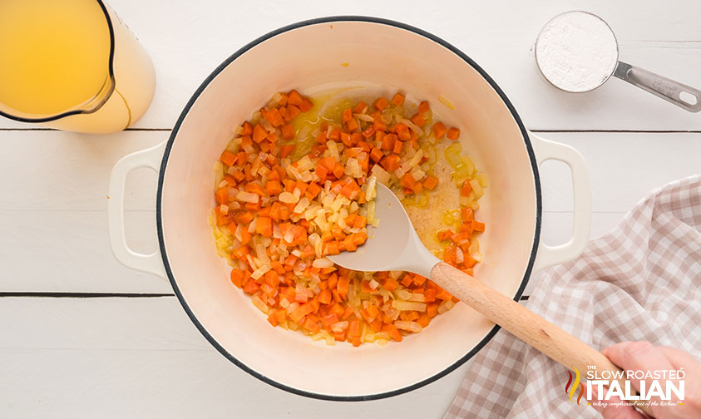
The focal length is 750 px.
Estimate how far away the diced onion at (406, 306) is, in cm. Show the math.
Edge pixels: (391, 305), (426, 308)
Actual size ≈ 2.5 cm
Size in pixels = sqrt((426 - 391)^2 + (308 - 305)^2) = 35 px
Distance = focal length * actual size / size in pixels = 750 * 2.5 / 35 = 53.6 cm
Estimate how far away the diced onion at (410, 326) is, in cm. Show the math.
Edge pixels: (394, 325), (423, 328)
Actual size ≈ 2.1 cm
Size in pixels = sqrt((423 - 394)^2 + (328 - 325)^2) = 29 px
Distance = focal length * actual size / size in pixels = 750 * 2.1 / 29 = 54.3 cm
